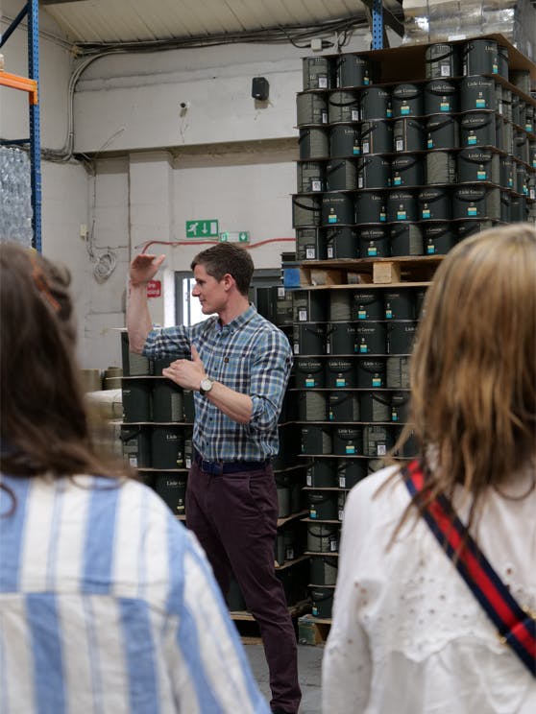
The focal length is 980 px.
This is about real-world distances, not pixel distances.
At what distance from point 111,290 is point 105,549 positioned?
36.9 ft

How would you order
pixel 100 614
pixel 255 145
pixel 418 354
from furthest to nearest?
pixel 255 145, pixel 418 354, pixel 100 614

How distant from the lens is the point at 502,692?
145 cm

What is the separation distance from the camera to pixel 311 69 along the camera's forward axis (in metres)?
6.19

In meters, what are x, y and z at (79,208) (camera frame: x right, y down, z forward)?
(-2.37, -1.86, 12.30)

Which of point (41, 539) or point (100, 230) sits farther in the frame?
point (100, 230)

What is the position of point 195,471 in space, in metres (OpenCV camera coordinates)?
(-0.34, 0.54, 4.62)

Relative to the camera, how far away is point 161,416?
6.39 m

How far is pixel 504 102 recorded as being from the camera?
6180mm

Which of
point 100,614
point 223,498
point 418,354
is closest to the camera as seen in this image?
point 100,614

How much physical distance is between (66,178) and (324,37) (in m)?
3.57

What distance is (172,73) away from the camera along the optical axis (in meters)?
11.8

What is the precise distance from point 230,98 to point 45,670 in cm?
1073

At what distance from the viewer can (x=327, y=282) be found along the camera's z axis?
20.5 ft

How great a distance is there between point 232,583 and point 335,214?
2.42m

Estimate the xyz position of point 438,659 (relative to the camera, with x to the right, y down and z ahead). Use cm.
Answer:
(26, 46, 148)

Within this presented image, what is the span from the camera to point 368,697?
1.60 meters

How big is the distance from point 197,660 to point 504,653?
1.48 feet

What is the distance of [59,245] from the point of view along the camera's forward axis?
39.0ft

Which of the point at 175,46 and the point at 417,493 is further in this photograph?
the point at 175,46

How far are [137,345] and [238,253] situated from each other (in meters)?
0.73

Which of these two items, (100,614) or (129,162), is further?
(129,162)

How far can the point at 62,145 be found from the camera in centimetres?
1203
